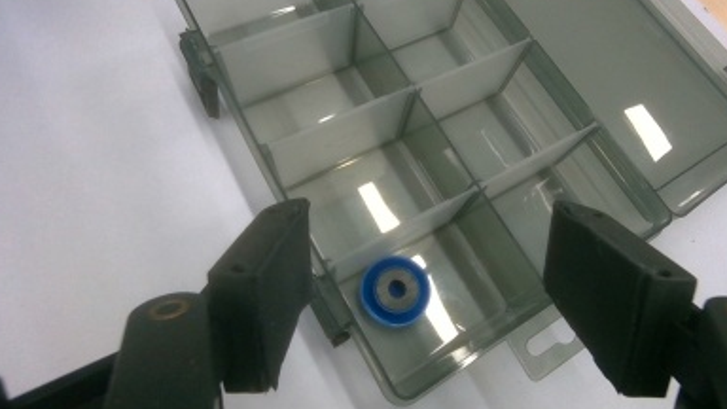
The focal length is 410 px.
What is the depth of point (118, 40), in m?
0.20
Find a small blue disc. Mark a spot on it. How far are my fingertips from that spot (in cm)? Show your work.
Where the fingertips would meet: pixel (423, 223), depth: about 11.2 cm
Small blue disc: pixel (396, 288), depth: about 17.4 cm
Forward = object depth - fingertip depth = 17.4 - 11.2 = 6.2 cm
Right of the fingertips: about -0.6 cm
Down from the fingertips: about 3.1 cm
Straight-line distance = sqrt(forward^2 + right^2 + down^2) = sqrt(6.2^2 + (-0.6)^2 + 3.1^2) = 7.0 cm
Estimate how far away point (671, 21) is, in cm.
25.7
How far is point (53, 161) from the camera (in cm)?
17.8
